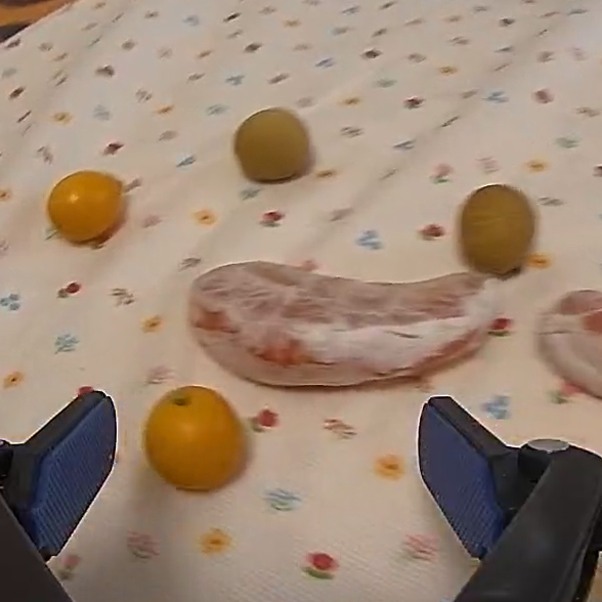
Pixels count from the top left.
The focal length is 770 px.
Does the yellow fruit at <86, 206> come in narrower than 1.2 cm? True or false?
False
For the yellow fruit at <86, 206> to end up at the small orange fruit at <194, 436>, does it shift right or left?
Right
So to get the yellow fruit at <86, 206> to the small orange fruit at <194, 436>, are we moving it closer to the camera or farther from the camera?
Closer
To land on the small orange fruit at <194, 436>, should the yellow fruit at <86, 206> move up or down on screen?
Down
